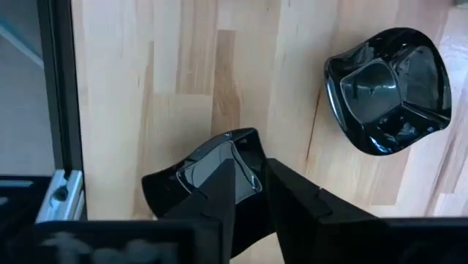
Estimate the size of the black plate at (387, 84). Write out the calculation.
Actual size ≈ 8.5 cm
Edge pixels: (336, 118), (444, 65)
Size in pixels = sqrt((444 - 336)^2 + (118 - 65)^2) = 120 px
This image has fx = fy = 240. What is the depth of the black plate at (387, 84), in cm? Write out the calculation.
Distance = focal length * actual size / size in pixels = 240 * 8.5 / 120 = 17.0 cm
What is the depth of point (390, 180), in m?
0.21
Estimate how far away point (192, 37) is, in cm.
16.6
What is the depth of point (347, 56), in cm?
15.7
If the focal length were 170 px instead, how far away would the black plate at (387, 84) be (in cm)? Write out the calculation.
Distance = focal length * actual size / size in pixels = 170 * 8.5 / 120 = 12.0 cm
